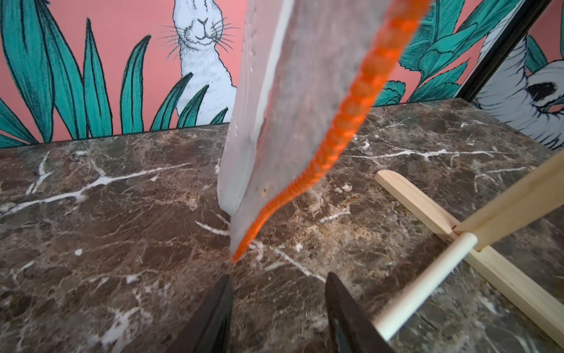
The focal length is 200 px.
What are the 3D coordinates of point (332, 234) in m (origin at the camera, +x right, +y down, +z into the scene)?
(0.062, 0.067, 0.221)

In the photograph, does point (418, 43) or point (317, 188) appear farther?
point (418, 43)

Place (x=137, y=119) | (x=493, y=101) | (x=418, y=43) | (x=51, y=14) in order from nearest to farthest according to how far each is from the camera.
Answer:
1. (x=51, y=14)
2. (x=137, y=119)
3. (x=418, y=43)
4. (x=493, y=101)

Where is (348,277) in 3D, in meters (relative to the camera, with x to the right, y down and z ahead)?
(0.069, 0.097, 0.192)

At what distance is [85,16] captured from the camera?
0.233m

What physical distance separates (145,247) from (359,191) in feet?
0.835

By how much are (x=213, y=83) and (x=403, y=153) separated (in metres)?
0.334

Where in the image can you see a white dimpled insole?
(250, 106)

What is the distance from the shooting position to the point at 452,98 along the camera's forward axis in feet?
1.616

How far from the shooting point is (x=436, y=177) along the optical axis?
11.69 inches

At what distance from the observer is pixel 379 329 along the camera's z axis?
0.485ft

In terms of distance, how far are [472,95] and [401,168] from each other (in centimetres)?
43.7

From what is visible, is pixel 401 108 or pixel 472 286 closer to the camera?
pixel 472 286

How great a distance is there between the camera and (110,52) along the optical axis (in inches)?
10.28

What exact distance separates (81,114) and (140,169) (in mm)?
142

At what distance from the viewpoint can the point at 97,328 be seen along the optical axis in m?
0.152

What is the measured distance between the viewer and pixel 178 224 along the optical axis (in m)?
0.213

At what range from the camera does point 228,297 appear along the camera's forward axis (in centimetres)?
8.9
